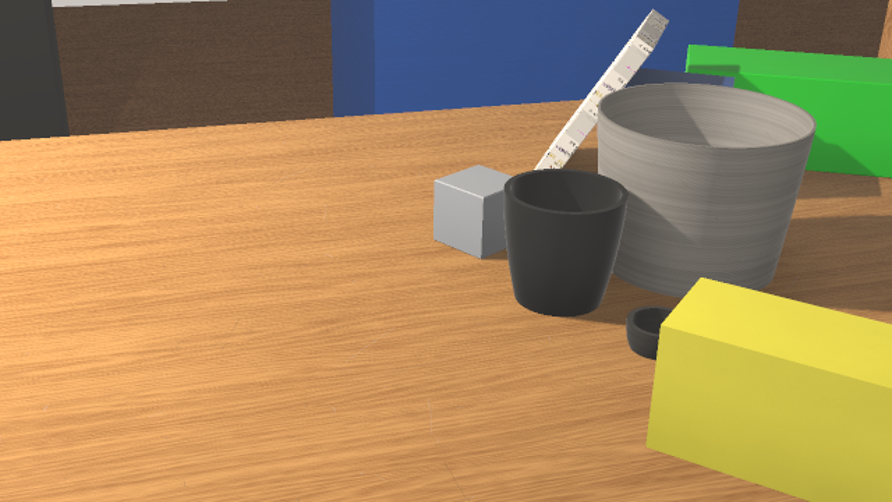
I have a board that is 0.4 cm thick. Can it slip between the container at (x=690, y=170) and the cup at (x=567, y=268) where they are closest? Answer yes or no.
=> Yes
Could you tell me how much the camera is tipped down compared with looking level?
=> 25°
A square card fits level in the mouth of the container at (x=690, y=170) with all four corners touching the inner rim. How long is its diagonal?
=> 12.0 cm
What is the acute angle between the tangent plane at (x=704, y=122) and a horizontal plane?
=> 85°
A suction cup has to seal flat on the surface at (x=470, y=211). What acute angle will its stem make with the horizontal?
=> 0°
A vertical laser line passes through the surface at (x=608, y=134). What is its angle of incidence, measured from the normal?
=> 85°
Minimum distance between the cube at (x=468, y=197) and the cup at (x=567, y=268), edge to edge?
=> 3.0 cm
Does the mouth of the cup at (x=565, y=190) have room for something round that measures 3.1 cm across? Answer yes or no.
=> Yes
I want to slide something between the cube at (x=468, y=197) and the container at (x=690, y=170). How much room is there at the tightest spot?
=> 4.4 cm
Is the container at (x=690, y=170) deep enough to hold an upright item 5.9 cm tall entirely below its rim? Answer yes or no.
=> Yes
